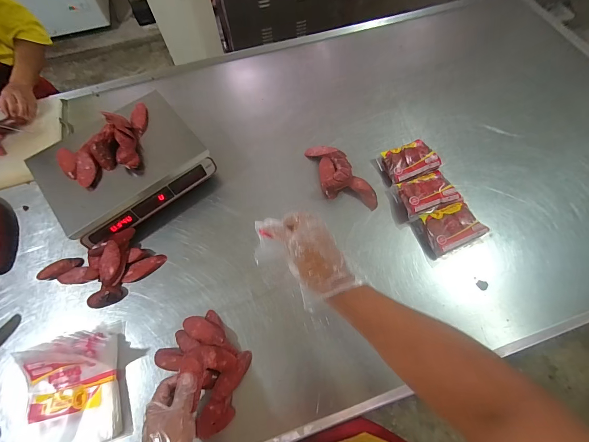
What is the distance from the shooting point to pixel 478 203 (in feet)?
2.413

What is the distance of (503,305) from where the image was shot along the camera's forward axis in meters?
0.625

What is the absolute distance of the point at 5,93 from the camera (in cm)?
80.1

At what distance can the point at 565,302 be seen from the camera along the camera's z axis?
2.079 feet

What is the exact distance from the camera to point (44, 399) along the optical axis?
0.543 meters

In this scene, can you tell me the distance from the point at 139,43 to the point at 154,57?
0.213 meters

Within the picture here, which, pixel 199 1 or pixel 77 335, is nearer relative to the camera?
pixel 77 335

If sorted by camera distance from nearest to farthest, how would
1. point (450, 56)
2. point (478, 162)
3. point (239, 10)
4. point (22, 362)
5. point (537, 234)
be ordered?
1. point (22, 362)
2. point (537, 234)
3. point (478, 162)
4. point (450, 56)
5. point (239, 10)

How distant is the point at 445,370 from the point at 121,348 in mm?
598

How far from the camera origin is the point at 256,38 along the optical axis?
5.350 feet

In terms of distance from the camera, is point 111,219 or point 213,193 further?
point 213,193

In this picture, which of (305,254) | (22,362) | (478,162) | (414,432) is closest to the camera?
(305,254)

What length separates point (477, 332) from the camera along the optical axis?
0.613 metres

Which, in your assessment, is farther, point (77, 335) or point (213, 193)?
point (213, 193)

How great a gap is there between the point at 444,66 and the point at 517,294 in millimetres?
728

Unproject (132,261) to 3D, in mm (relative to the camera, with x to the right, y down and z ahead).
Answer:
(-375, 95, 671)

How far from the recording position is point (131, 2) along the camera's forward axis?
193.2 centimetres

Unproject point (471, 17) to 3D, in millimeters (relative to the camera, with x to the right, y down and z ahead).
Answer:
(610, -702, 999)

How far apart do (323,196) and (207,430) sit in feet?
1.804

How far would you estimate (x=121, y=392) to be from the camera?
22.25 inches

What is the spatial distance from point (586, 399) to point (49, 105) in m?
2.364

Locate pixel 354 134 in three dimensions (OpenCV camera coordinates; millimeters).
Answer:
(171, -247, 823)

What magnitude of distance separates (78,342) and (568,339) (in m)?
1.900
